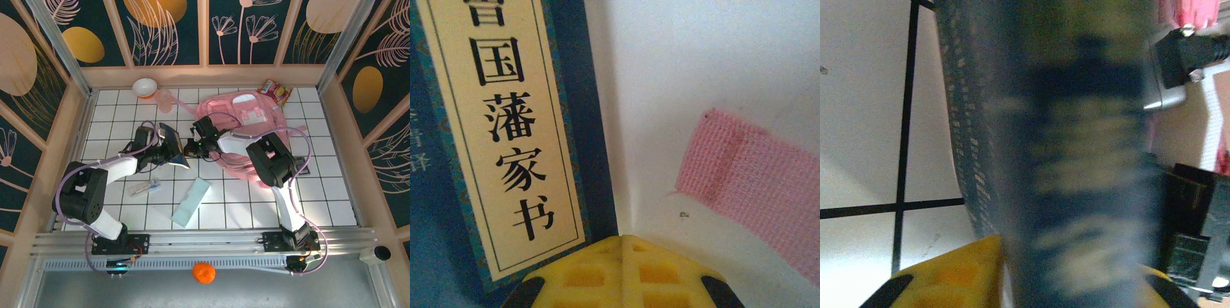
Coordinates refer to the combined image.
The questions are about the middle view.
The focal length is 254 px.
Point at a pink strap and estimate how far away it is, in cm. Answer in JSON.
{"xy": [755, 186], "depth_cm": 6.6}
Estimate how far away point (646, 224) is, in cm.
9.4
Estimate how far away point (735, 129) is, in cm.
6.7
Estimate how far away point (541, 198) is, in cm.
7.5
